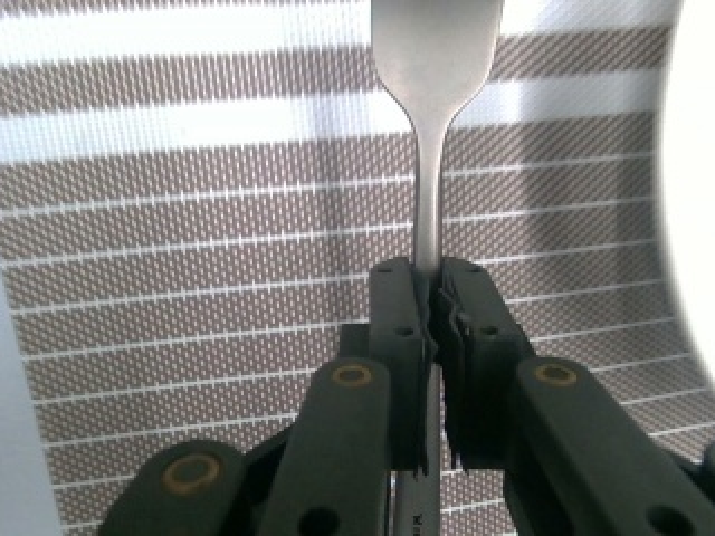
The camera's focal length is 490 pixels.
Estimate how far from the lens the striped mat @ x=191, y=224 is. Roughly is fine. 0.13 m.
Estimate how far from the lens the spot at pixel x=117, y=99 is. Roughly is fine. 0.13 m.
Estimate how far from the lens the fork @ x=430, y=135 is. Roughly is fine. 0.09 m.
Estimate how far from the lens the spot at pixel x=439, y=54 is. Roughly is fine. 0.09 m.
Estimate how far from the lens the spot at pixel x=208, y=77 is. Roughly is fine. 0.13 m.
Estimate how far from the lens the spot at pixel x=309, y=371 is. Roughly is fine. 0.14 m.
